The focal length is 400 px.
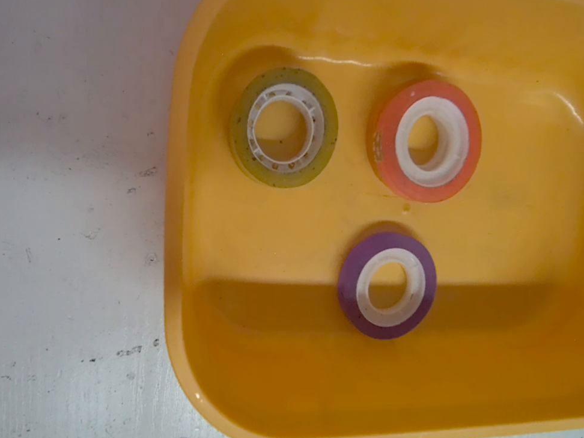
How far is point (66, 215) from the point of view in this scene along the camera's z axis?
0.570 ft

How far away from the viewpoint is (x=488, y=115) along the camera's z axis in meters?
0.23

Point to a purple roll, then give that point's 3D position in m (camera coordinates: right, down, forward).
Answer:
[387, 286], at (0.050, 0.034, 0.221)

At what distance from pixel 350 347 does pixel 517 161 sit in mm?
134

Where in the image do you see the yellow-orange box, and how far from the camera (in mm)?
(555, 257), 253 mm

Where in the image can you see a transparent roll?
(283, 136)

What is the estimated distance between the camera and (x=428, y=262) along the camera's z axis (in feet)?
0.72

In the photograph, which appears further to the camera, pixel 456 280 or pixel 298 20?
pixel 456 280

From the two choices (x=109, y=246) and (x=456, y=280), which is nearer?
(x=109, y=246)

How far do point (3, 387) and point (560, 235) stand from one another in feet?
1.01

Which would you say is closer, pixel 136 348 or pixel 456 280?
pixel 136 348

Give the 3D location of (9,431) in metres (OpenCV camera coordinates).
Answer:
(-0.134, 0.095, 0.176)

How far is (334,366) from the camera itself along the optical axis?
0.19 m

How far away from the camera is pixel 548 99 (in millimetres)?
239

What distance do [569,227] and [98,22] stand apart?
273mm

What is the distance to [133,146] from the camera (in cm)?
17.9

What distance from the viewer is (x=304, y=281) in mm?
208

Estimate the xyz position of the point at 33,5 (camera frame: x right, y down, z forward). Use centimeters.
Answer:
(-10.8, -8.3, 16.2)

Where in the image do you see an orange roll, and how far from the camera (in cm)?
[427,140], 21.6 cm

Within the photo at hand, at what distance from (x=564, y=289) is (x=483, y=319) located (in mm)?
57

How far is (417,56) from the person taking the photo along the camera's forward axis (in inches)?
8.24
